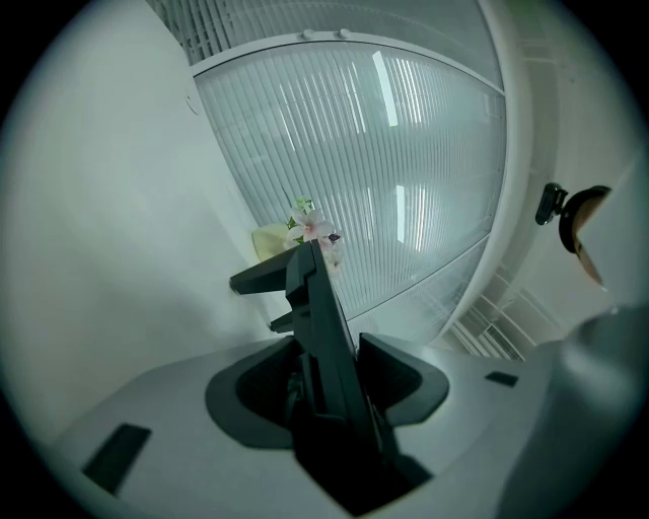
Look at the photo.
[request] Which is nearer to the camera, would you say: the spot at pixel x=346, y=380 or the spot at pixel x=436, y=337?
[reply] The spot at pixel x=346, y=380
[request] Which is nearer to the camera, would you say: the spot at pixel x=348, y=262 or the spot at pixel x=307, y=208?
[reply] The spot at pixel x=307, y=208
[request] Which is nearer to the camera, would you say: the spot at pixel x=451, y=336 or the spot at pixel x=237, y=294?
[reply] The spot at pixel x=237, y=294
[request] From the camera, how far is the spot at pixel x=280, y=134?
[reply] 11.7 inches
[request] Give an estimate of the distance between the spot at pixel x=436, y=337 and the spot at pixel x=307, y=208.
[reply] 118.5 inches
